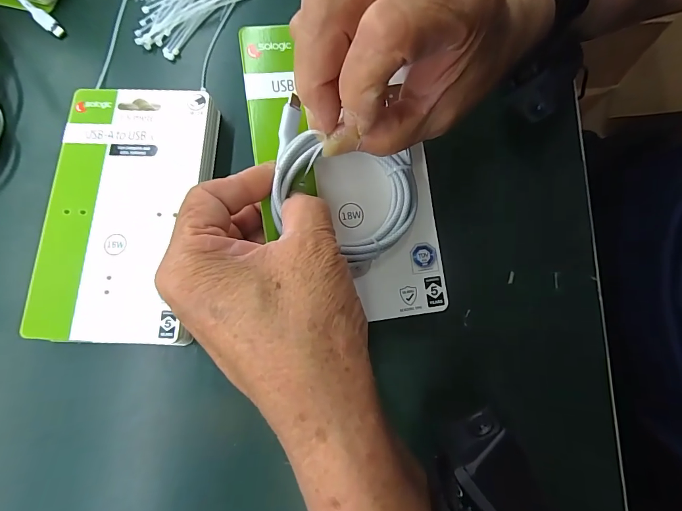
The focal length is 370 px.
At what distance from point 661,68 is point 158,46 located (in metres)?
1.108

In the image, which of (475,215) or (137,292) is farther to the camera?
(475,215)

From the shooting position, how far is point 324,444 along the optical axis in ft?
0.436

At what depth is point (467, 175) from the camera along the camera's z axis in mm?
295

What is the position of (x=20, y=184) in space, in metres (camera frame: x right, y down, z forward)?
(-0.244, -0.054, 0.284)

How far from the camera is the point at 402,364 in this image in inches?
10.85

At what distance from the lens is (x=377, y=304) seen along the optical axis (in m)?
0.216

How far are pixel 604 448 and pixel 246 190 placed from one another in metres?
0.260

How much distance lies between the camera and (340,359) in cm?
13.9

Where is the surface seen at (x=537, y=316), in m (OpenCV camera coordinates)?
(0.136, 0.042, 0.258)

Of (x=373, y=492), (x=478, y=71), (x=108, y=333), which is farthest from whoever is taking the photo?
(x=108, y=333)

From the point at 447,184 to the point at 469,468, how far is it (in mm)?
207

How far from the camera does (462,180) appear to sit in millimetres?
295

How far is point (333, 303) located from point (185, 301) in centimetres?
5.9

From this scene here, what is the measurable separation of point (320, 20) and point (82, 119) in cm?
21.8

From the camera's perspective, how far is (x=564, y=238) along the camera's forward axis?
0.889ft

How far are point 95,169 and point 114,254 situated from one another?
65mm

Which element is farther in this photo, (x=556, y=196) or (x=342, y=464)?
(x=556, y=196)

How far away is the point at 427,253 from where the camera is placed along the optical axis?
222mm

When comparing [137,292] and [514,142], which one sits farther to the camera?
[514,142]

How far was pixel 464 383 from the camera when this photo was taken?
0.267 meters

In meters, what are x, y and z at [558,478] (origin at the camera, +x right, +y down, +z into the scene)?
(0.128, 0.132, 0.221)

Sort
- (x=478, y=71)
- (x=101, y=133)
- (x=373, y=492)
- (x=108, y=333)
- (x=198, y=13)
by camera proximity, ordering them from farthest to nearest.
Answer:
(x=198, y=13) → (x=101, y=133) → (x=108, y=333) → (x=478, y=71) → (x=373, y=492)
